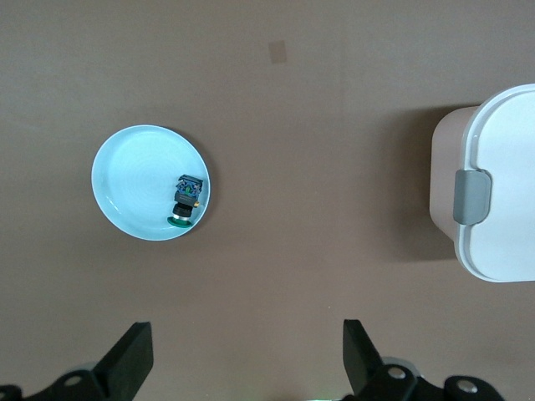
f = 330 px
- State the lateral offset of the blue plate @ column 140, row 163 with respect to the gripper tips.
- 7.7 in left
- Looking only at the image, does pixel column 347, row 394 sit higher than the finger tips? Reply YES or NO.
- NO
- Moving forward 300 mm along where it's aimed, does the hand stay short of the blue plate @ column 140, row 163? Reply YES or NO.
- YES
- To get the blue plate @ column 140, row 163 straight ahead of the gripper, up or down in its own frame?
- up
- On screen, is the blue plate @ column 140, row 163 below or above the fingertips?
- above
